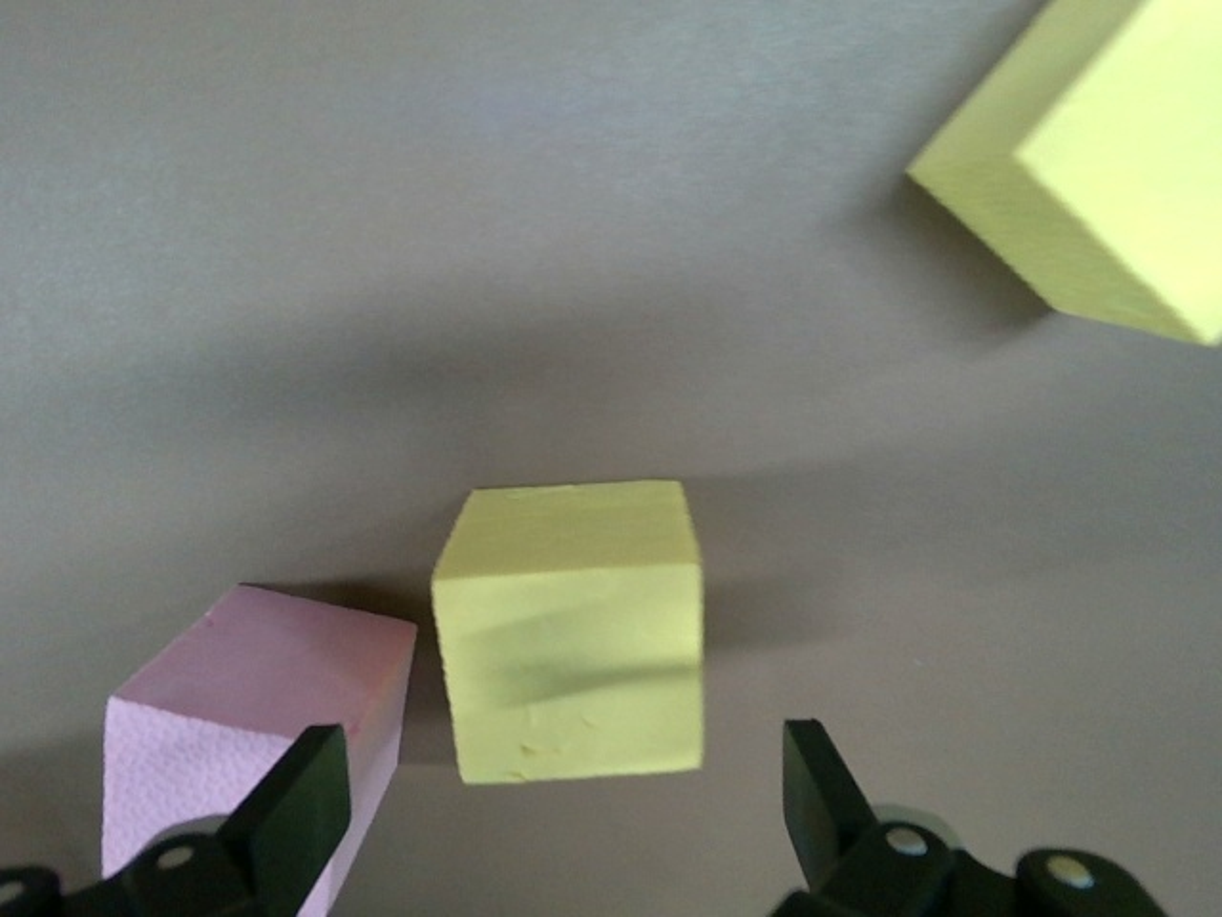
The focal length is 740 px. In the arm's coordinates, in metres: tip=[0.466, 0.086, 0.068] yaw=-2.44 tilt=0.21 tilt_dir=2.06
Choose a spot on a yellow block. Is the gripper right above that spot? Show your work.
Yellow block: at (566, 587)
Where the gripper would land: (572, 692)
Error right in the picture ≈ 0.000 m
Error up in the picture ≈ 0.028 m
Picture right, in the arm's axes = (cos(yaw), sin(yaw)) = (cos(-2.44), sin(-2.44)) = (-0.764, -0.645)
Picture up, in the arm's axes = (-sin(yaw), cos(yaw)) = (0.645, -0.764)
Move = error right × picture right + error up × picture up = 0.000 × (-0.764, -0.645) + 0.028 × (0.645, -0.764) = (0.018, -0.021) m
Target = tip + move = (0.466, 0.086) + (0.018, -0.021) = (0.484, 0.065) m
Distance to move = √(0.018² + (-0.021)²) = 0.028 m
Lined up (within 0.02 m)? 0.028 ≥ 0.02, so no
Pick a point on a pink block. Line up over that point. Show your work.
Pink block: at (273, 663)
Where the gripper would land: (572, 692)
Error right in the picture ≈ -0.086 m
Error up in the picture ≈ -0.010 m, ignoring height (the point only appears above the landing spot because of the viewpoint)
Picture right, in the arm's axes = (cos(yaw), sin(yaw)) = (cos(-2.44), sin(-2.44)) = (-0.764, -0.645)
Picture up, in the arm's axes = (-sin(yaw), cos(yaw)) = (0.645, -0.764)
Move = error right × picture right + error up × picture up = -0.086 × (-0.764, -0.645) + (-0.010) × (0.645, -0.764) = (0.059, 0.063) m
Target = tip + move = (0.466, 0.086) + (0.059, 0.063) = (0.525, 0.149) m
Distance to move = √(0.059² + 0.063²) = 0.086 m
Lined up already (within 0.02 m)? 0.086 ≥ 0.02, so no
